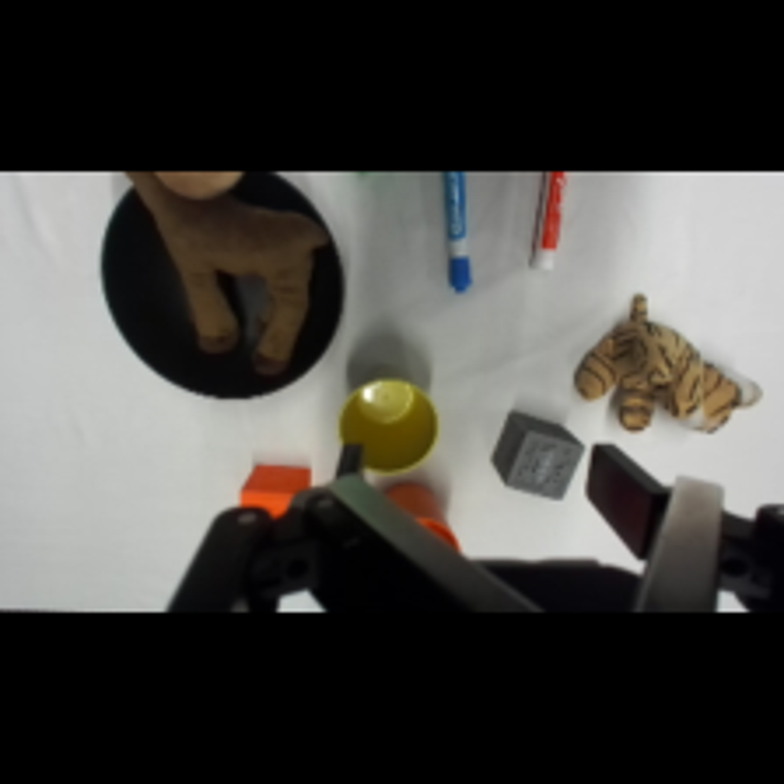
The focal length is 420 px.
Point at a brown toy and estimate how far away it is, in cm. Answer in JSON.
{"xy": [236, 264], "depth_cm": 28.9}
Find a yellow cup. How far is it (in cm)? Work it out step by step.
Pixel: (390, 425)
Edge pixels: (388, 379), (388, 474)
Span in pixels = 474 - 379 = 95 px
Real span ≈ 8.8 cm
Distance from the camera = focal length · real span / span in pixels = 420 · 8.8 / 95 = 38.9 cm
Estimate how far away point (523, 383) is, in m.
0.409
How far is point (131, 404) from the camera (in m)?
0.400
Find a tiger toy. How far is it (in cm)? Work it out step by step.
Pixel: (663, 376)
Edge pixels: (602, 338), (715, 427)
Span in pixels = √((715 - 602)² + (427 - 338)²) = 144 px
Real span ≈ 12.7 cm
Distance from the camera = focal length · real span / span in pixels = 420 · 12.7 / 144 = 37.0 cm
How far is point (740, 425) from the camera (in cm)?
43.0
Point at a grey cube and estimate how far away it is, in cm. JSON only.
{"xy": [537, 456], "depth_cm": 37.8}
